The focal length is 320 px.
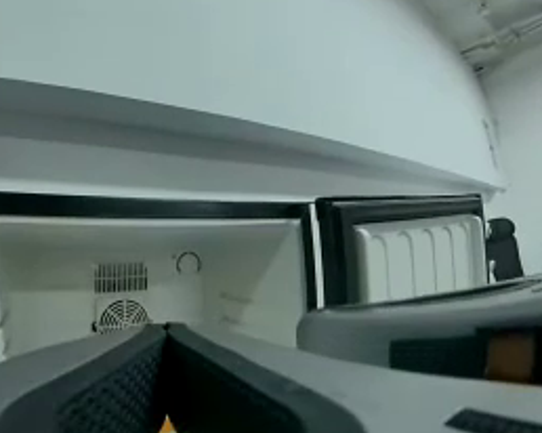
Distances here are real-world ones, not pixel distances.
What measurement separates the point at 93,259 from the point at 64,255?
4.7 centimetres

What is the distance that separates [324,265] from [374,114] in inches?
39.44

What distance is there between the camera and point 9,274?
0.350 metres

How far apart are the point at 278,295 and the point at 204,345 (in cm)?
36.2

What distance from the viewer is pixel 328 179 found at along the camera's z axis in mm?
1192

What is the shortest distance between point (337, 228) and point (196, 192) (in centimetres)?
45.5

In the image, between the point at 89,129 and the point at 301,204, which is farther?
the point at 89,129

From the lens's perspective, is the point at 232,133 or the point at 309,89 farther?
the point at 309,89

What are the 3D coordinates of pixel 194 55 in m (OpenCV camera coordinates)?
(-0.154, -0.359, 0.639)

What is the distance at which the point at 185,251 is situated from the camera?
0.545m

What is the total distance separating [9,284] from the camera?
347 millimetres

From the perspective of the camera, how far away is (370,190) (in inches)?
55.67

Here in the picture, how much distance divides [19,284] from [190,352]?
42.4 centimetres

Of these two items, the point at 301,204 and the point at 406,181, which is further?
the point at 406,181

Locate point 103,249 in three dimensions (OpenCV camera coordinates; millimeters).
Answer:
(-256, 58, 450)

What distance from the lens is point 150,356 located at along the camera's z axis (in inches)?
3.71

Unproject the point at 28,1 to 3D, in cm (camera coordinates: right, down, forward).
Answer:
(-41.1, -39.5, 37.5)

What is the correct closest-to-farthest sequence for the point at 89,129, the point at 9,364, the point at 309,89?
the point at 9,364 → the point at 89,129 → the point at 309,89

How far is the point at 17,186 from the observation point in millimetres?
465

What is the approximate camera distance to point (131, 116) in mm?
599

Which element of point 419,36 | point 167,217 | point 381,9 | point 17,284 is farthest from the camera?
point 419,36

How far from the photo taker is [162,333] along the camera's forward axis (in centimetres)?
10.1

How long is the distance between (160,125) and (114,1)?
295mm
